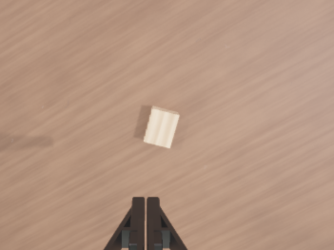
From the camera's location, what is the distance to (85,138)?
0.886 feet

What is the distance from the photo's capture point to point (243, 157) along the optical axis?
0.28 metres

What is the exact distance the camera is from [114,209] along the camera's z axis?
0.937 ft

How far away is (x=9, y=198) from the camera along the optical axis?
279 mm

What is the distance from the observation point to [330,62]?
0.26m

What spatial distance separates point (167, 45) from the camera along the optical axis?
0.26 metres

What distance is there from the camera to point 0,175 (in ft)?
0.90

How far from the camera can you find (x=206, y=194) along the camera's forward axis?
11.24 inches
